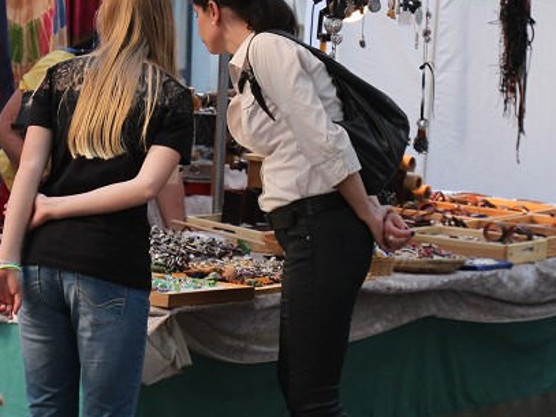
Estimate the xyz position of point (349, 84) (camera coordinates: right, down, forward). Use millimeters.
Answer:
(209, -369, 4616)

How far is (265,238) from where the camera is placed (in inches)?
237

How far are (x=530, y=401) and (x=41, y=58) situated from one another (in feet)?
8.64

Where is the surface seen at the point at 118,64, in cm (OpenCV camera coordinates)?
(-43, -39, 417)

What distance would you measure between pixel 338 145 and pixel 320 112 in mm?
107

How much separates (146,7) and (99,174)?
0.48 meters

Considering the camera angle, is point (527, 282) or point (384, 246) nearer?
point (384, 246)

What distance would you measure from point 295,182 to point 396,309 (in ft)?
4.55

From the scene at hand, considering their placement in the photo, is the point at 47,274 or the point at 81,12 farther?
the point at 81,12

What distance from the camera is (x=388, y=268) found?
582cm

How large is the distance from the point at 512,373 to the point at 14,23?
108 inches

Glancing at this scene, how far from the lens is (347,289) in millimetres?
4526

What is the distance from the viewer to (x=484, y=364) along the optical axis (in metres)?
6.36

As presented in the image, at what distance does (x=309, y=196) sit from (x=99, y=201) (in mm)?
688

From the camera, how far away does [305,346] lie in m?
4.51

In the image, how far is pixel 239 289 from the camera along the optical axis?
4.90m

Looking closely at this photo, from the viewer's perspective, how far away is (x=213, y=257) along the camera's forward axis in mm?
5478

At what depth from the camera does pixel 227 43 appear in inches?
181

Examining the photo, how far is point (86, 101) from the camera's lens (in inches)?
164

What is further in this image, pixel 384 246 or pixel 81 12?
pixel 81 12

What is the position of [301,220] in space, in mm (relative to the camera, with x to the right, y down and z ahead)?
(66, 36, 4509)
